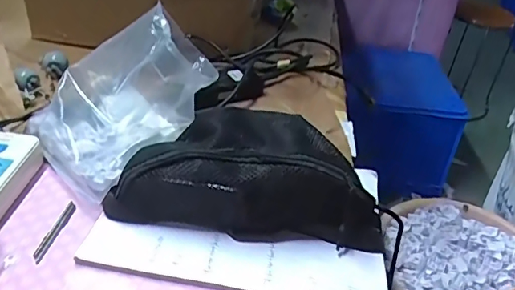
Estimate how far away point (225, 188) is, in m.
0.489
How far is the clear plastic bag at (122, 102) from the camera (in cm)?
59.9
